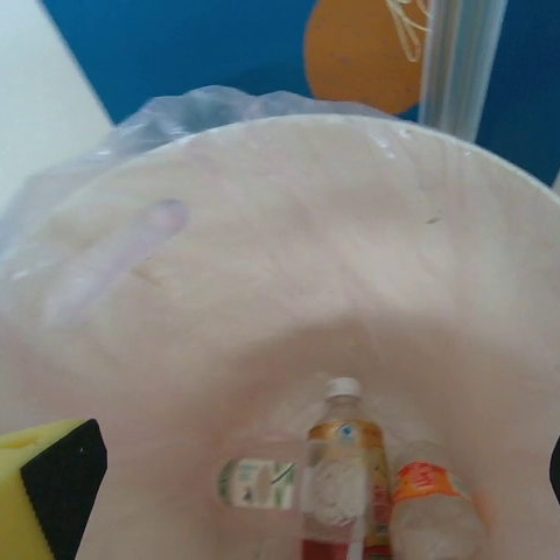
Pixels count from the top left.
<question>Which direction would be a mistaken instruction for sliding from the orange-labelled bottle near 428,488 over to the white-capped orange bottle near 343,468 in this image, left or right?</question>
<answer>right</answer>
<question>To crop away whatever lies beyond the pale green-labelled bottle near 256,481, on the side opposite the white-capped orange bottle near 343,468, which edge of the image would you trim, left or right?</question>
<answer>left</answer>
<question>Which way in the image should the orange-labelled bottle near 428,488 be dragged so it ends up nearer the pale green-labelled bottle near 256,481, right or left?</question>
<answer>left</answer>
